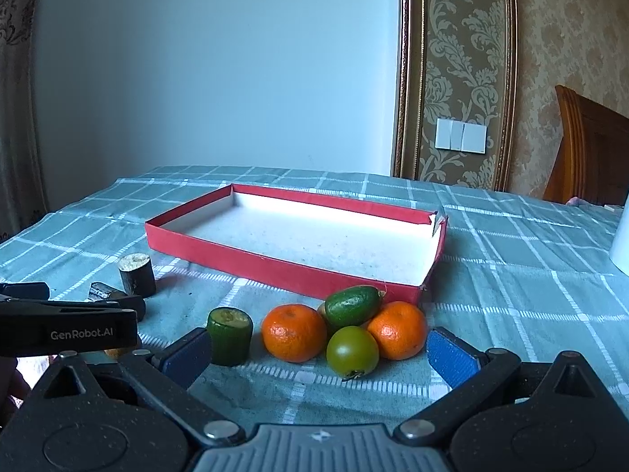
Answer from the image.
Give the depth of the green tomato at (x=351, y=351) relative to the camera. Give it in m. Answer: Around 0.210 m.
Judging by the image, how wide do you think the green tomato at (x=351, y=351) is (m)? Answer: Around 0.035 m.
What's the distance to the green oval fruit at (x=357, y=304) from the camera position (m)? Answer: Around 0.230 m.
